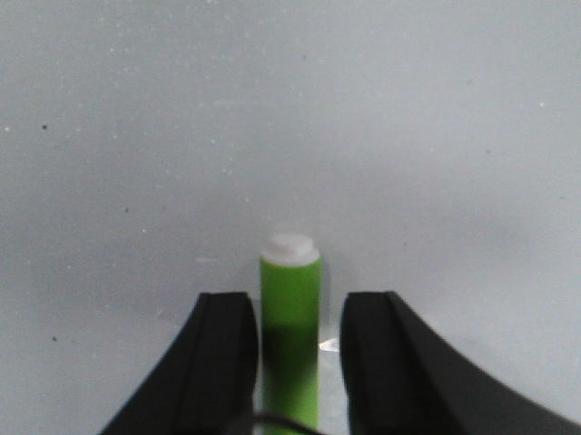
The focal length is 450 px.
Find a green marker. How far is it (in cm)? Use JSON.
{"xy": [291, 258], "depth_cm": 11.4}
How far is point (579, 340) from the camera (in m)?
0.130
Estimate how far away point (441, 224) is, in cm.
12.3
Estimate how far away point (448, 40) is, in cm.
11.5
